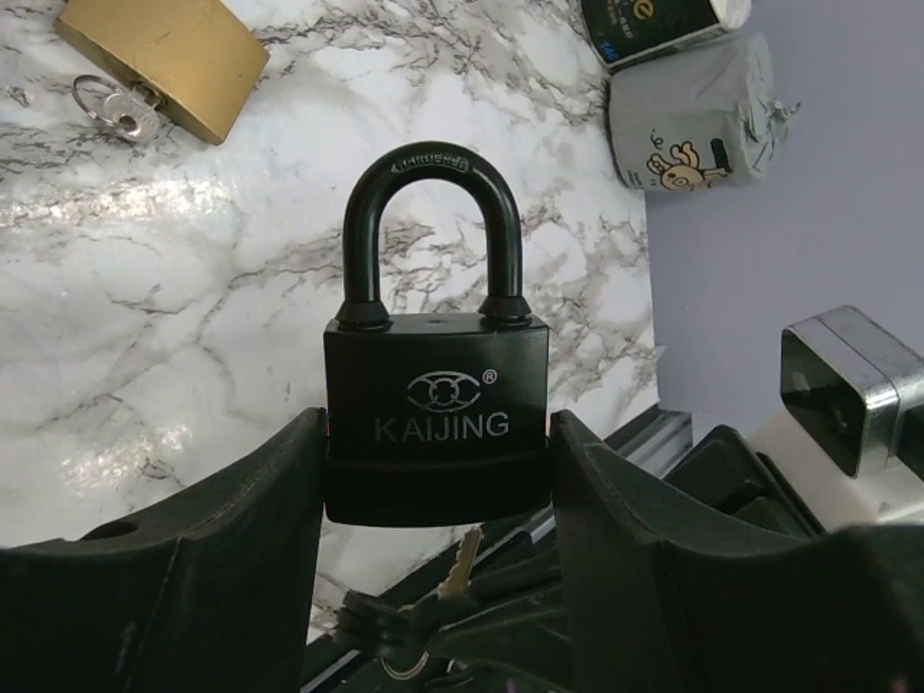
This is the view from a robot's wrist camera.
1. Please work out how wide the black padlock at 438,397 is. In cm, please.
The real width of the black padlock at 438,397 is roughly 5.1 cm.
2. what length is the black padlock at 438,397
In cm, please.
At its longest, the black padlock at 438,397 measures roughly 8.9 cm.
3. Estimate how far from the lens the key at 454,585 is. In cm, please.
Along the camera's viewing axis, the key at 454,585 is 19.6 cm out.
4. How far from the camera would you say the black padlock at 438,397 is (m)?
The distance between the lens and the black padlock at 438,397 is 0.129 m.
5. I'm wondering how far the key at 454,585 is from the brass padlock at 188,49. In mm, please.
Going straight from the brass padlock at 188,49 to the key at 454,585 covers 234 mm.
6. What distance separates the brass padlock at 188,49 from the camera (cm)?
The range from the camera to the brass padlock at 188,49 is 22.8 cm.
